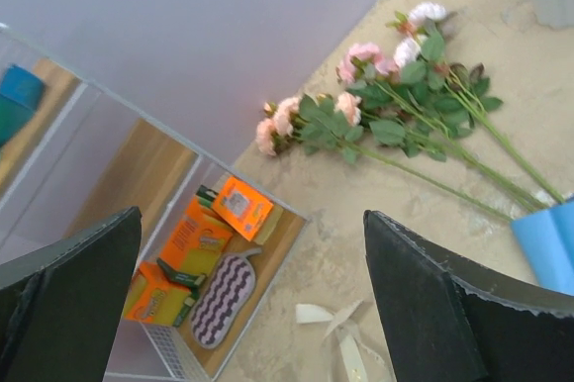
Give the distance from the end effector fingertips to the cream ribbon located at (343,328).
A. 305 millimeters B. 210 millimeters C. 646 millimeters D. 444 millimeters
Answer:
D. 444 millimeters
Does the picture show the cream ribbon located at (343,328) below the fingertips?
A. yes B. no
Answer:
A. yes
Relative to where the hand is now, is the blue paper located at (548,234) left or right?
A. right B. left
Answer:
A. right
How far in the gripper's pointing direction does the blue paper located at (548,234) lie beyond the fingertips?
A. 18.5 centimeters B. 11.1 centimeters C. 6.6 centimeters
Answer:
B. 11.1 centimeters
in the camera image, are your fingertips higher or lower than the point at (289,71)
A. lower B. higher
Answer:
A. lower
